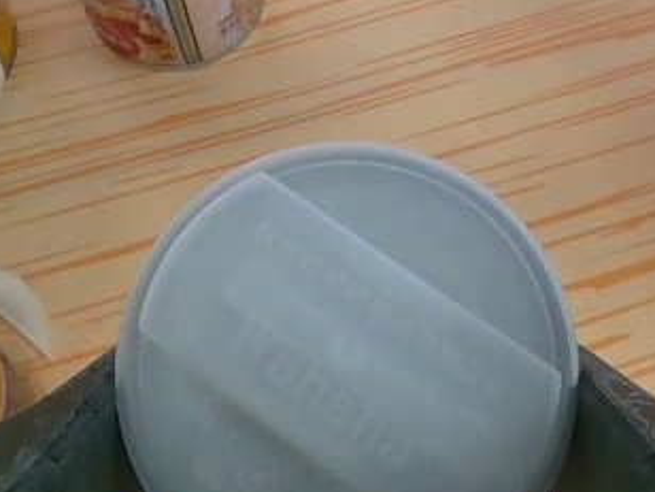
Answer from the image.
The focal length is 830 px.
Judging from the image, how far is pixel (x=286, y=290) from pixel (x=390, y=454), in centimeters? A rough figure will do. 3 centimeters
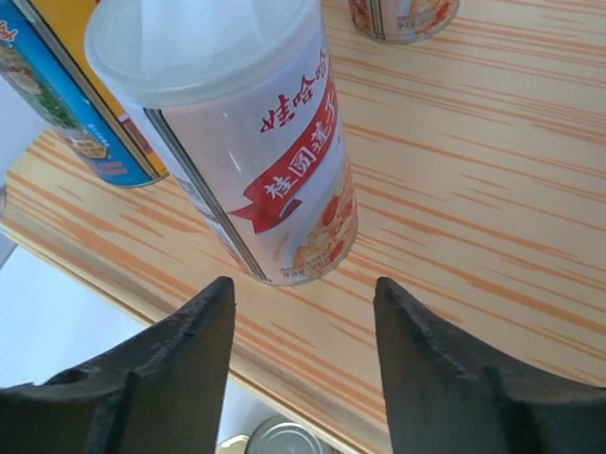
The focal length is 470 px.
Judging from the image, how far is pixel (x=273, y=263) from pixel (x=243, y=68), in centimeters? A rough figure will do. 10 centimeters
